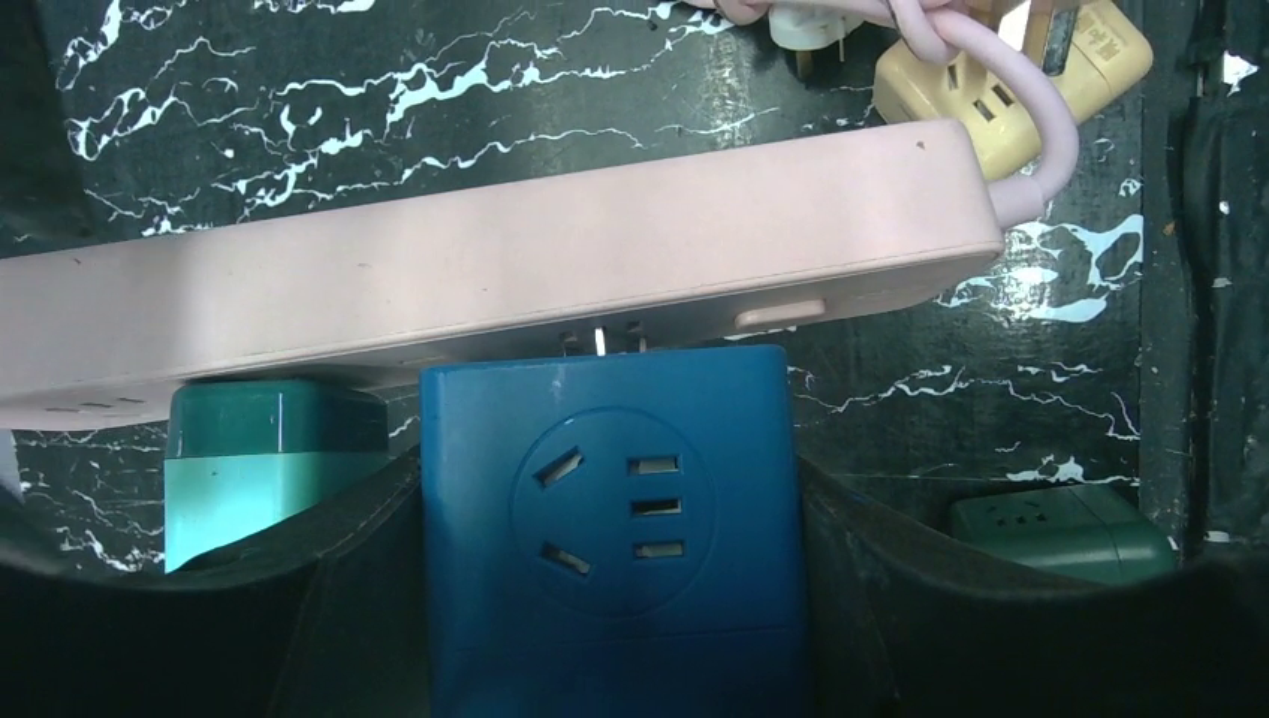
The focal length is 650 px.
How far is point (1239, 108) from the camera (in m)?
0.22
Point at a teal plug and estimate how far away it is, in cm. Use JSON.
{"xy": [276, 442], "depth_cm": 10.4}
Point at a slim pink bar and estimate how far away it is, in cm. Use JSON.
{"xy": [355, 295], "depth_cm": 10.5}
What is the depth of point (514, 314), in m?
0.10
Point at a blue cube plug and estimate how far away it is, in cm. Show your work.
Location: (614, 504)
Edge pixels: (427, 546), (799, 530)
Span in the image = √((799 − 427)² + (546 − 530)²) = 372 px
Actual span ≈ 5.6 cm
Depth = focal length × actual span / span in the image = 650 × 5.6 / 372 = 9.8 cm
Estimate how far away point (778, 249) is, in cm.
10.5
